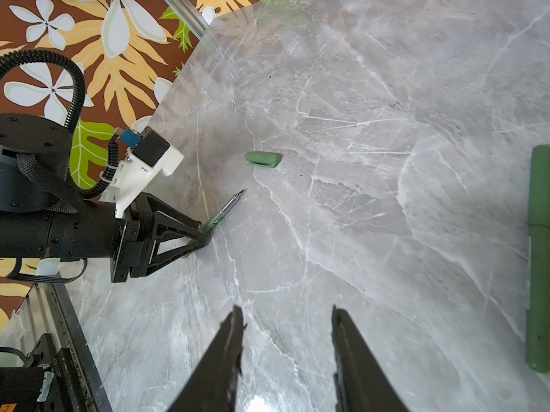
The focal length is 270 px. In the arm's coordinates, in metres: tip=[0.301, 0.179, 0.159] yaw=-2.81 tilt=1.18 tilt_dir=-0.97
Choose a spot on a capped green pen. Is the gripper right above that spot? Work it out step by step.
Capped green pen: at (540, 257)
Going straight down, the gripper lands at: (390, 354)
Offset right in the image ≈ 0.107 m
Offset up in the image ≈ 0.043 m
Image right, in the arm's axes = (cos(yaw), sin(yaw)) = (cos(-2.81), sin(-2.81)) = (-0.946, -0.326)
Image up, in the arm's axes = (-sin(yaw), cos(yaw)) = (0.326, -0.946)
Move = offset right · image right + offset up · image up = 0.107 · (-0.946, -0.326) + 0.043 · (0.326, -0.946) = (-0.087, -0.076) m
Target = tip + move = (0.301, 0.179) + (-0.087, -0.076) = (0.214, 0.103) m
Length of the move = √((-0.087)² + (-0.076)²) = 0.116 m
Lined up (within 0.02 m)? 0.116 ≥ 0.02, so no
